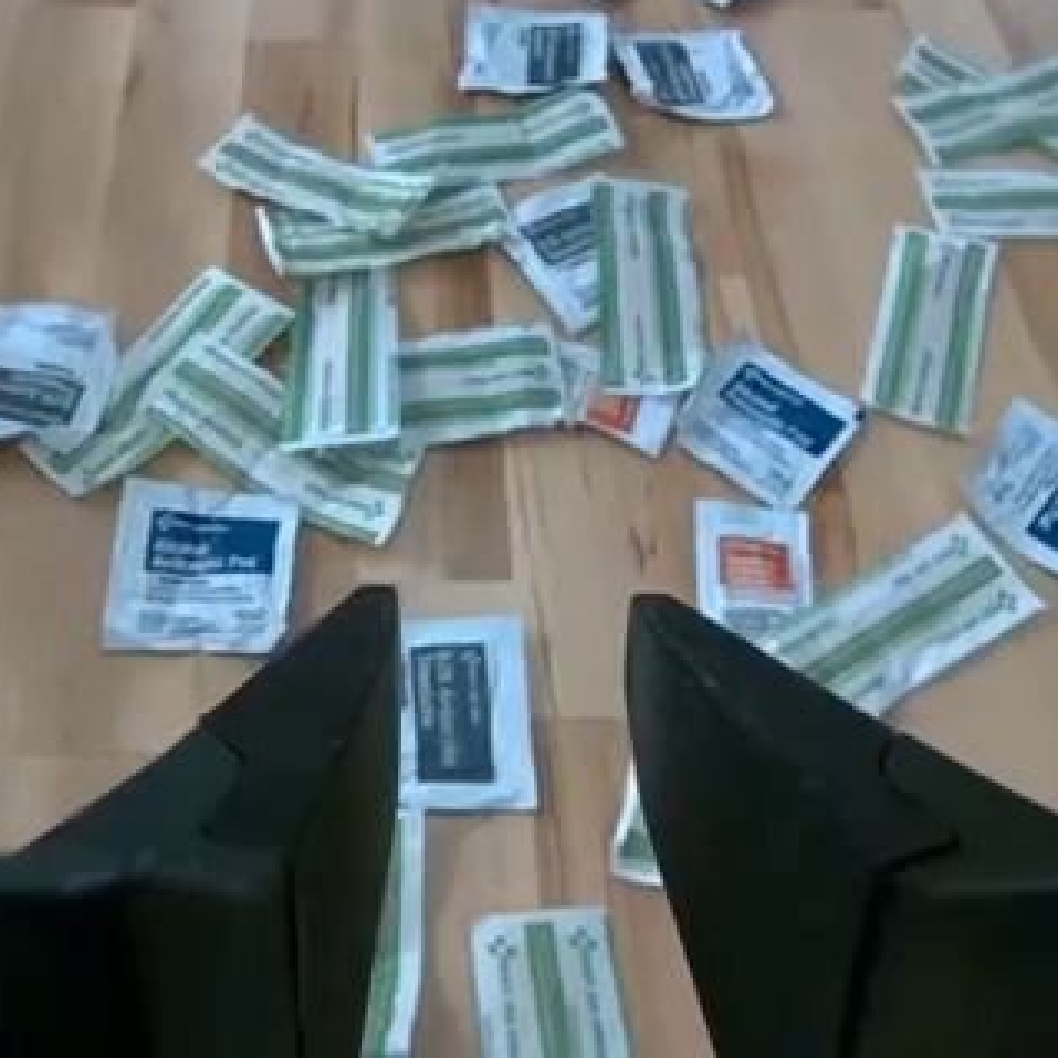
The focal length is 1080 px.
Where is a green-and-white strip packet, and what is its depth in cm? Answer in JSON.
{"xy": [940, 266], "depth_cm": 36.9}
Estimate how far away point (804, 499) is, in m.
0.319
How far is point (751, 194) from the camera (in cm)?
38.3
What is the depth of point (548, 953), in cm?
25.1
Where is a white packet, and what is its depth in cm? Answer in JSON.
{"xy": [203, 548], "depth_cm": 30.0}
